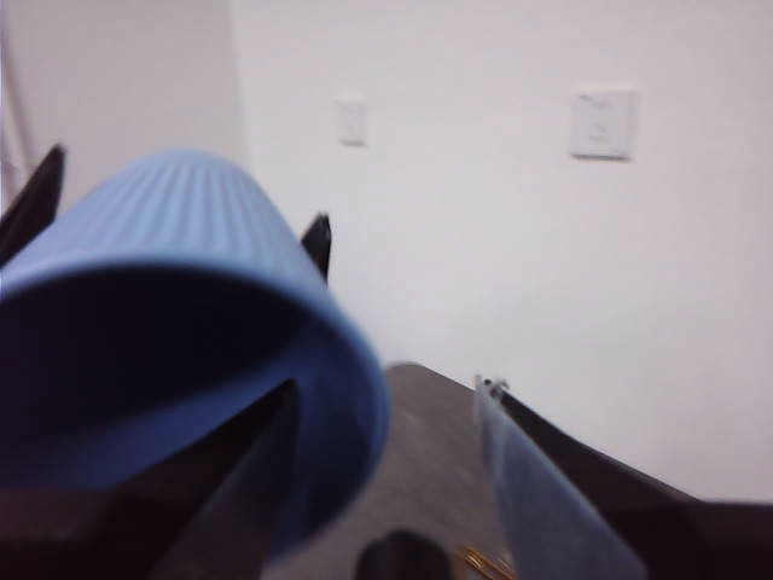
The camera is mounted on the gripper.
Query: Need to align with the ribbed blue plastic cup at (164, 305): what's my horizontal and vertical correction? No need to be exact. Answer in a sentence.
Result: Go 72 mm left and 6 mm up.
